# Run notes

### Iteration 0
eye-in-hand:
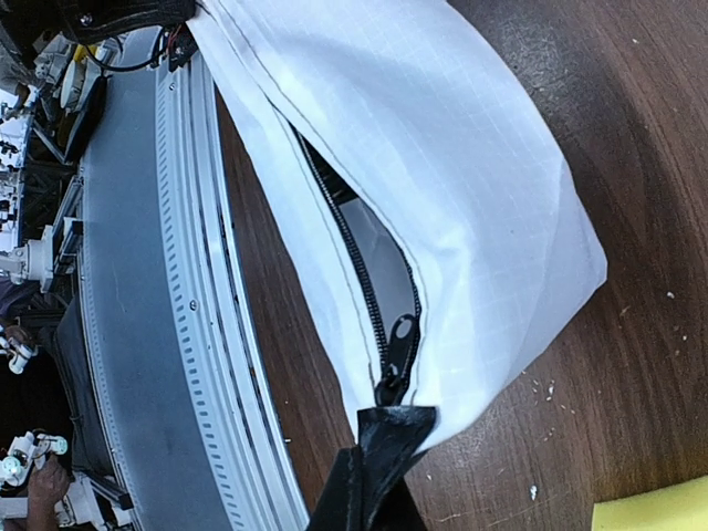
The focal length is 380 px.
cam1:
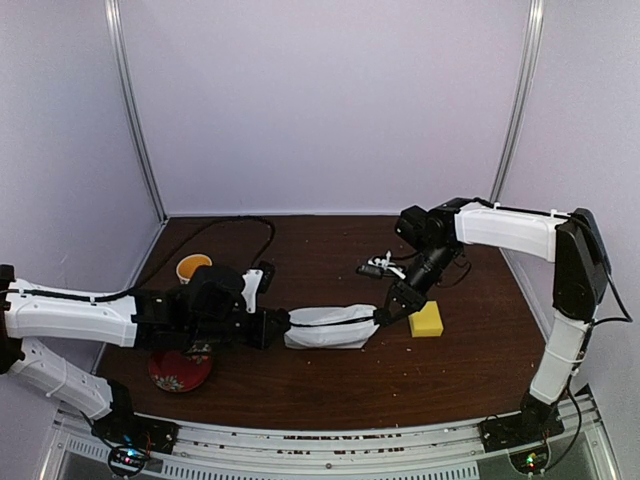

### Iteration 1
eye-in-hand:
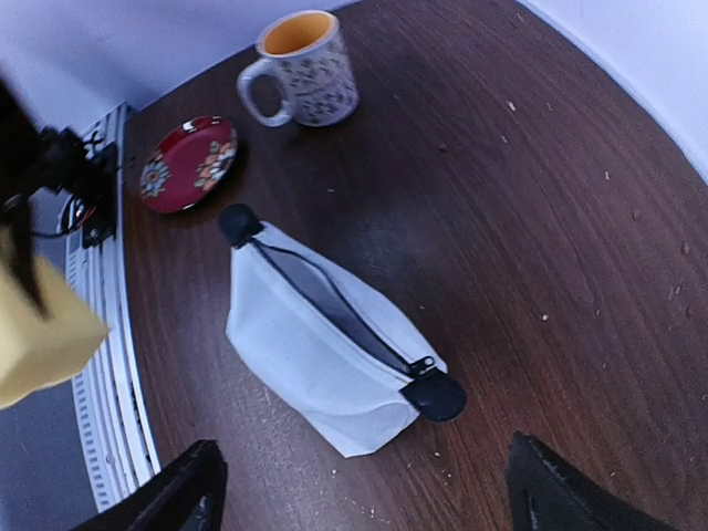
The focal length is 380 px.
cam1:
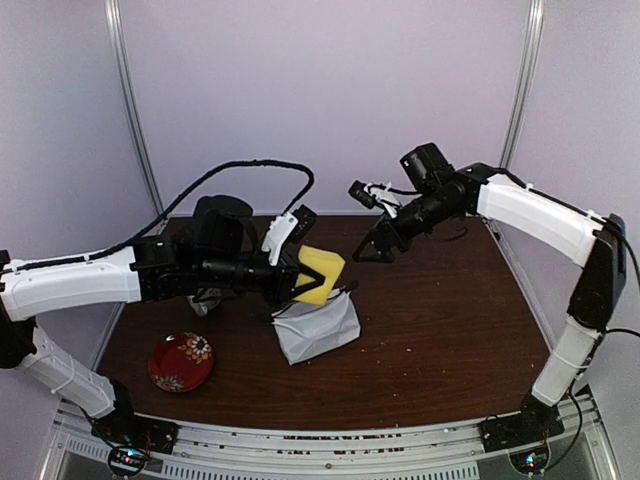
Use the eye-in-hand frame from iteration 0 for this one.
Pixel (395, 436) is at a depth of 8 cm.
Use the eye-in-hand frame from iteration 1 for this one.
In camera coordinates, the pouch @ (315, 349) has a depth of 26 cm.
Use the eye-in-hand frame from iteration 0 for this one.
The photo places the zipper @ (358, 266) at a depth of 9 cm.
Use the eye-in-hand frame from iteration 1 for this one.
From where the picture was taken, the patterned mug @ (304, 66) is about 34 cm away.
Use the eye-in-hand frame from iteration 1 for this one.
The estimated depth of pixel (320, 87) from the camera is 37 cm.
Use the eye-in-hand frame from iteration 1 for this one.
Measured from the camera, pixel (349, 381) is 24 cm away.
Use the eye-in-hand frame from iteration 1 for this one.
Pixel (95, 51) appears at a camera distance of 47 cm.
